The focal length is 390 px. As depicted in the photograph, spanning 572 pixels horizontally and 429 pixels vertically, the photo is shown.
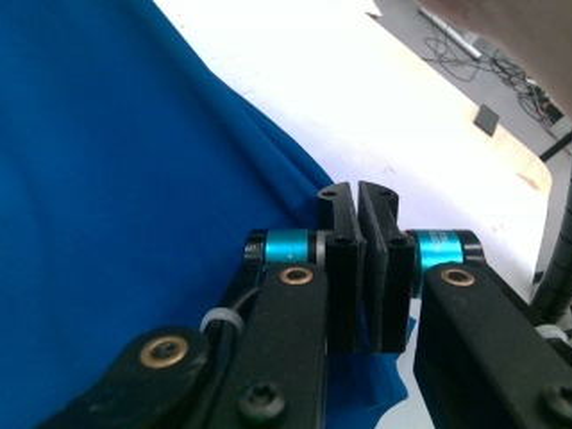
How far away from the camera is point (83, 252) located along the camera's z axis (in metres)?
0.107

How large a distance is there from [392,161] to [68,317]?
17.5 centimetres

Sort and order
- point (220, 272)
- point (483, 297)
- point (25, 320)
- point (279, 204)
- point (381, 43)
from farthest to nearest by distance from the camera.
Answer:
point (381, 43)
point (279, 204)
point (220, 272)
point (25, 320)
point (483, 297)

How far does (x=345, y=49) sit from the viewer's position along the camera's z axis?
27.3 cm

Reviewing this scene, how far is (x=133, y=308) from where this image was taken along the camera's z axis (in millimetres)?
103

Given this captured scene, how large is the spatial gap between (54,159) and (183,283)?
0.183ft

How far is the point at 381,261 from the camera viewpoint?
0.081 metres

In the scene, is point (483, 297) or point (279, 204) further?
point (279, 204)

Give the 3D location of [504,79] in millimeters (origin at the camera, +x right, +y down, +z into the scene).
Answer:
(1338, -825, 2248)

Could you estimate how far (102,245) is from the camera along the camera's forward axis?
111mm

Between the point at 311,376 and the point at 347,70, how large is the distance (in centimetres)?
24.2

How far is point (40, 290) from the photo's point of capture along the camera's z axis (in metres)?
0.098

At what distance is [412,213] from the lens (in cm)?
19.9

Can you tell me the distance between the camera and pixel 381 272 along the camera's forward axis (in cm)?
8.1

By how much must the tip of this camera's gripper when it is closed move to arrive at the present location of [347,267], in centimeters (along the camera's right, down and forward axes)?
(-0.7, 0.9, -2.8)

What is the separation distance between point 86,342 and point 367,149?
16.6 cm

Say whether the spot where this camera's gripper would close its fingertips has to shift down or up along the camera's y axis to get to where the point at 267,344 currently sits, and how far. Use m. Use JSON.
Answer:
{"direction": "down", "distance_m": 0.017}

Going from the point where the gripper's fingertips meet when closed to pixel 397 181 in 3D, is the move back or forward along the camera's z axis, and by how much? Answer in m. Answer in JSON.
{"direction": "forward", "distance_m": 0.100}

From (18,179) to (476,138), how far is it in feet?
0.908

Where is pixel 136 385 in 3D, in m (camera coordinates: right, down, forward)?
(-0.020, 0.023, 0.054)

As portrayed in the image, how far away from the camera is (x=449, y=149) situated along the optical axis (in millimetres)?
253

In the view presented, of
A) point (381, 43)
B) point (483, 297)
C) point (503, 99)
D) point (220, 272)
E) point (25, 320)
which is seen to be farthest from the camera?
point (503, 99)

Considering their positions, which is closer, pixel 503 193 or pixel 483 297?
pixel 483 297

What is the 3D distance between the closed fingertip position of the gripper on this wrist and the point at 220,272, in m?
0.047

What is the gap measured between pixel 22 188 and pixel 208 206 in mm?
54

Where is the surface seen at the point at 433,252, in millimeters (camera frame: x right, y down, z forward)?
(33, 9, 85)
